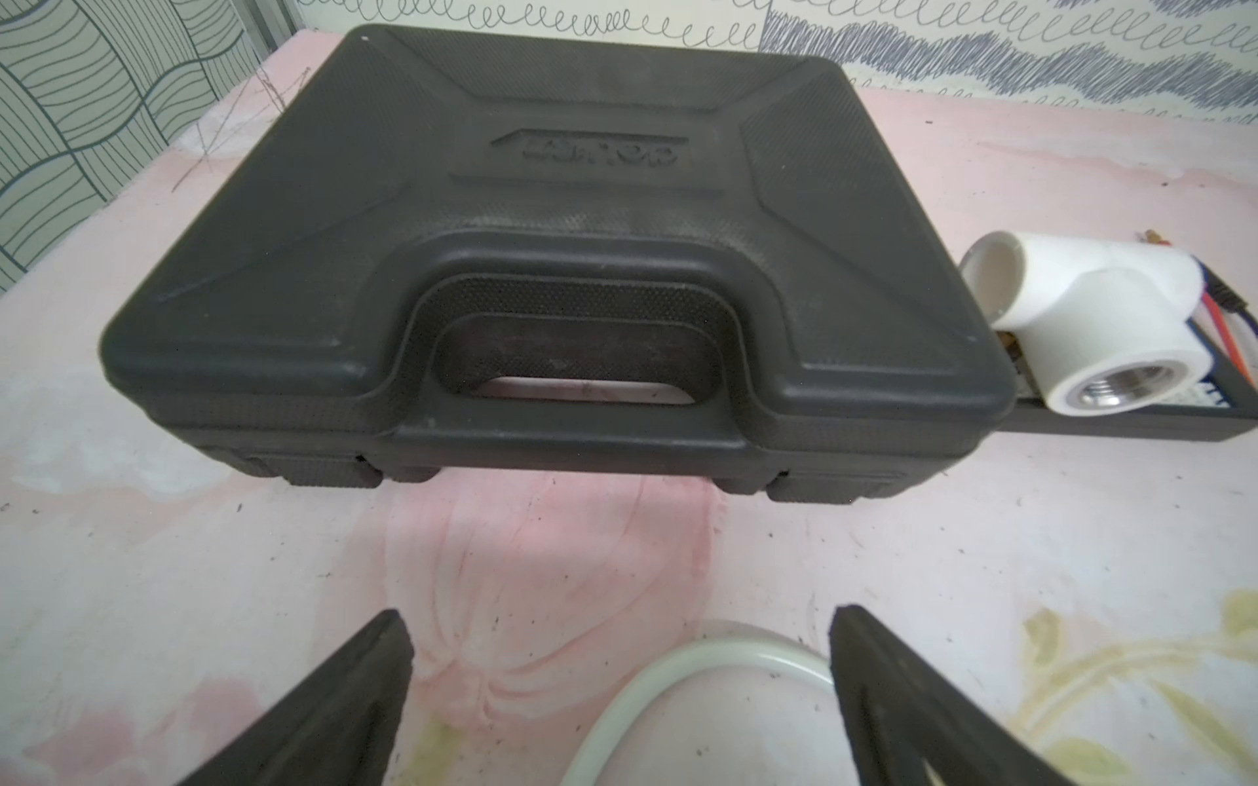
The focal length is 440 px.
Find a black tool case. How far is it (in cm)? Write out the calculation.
Pixel: (545, 224)
Edge pixels: (170, 249), (961, 276)
Apparent span = sqrt((961 - 170)**2 + (276 - 249)**2) = 791 px
Physical span ~ 21.7 cm
Distance = focal length * physical span / apparent span = 440 * 21.7 / 791 = 12.1 cm
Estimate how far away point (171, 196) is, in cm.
22.6
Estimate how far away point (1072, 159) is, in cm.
28.7
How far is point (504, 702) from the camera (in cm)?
12.1
